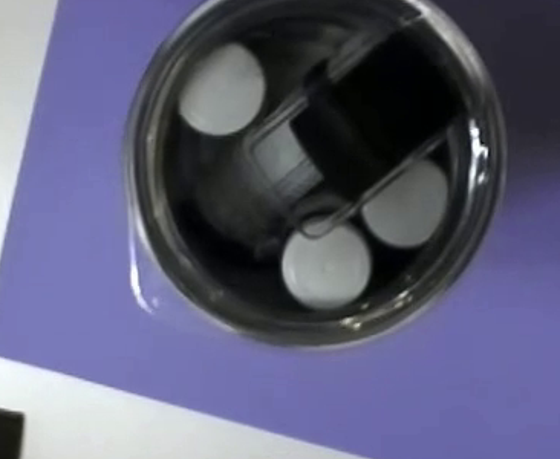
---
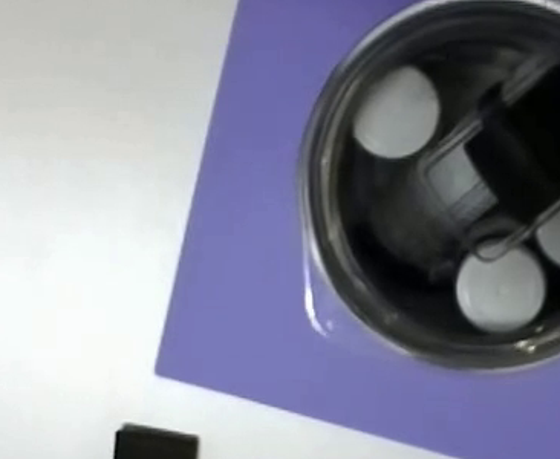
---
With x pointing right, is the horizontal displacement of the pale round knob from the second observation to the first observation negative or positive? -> Negative
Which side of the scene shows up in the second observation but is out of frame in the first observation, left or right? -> Left
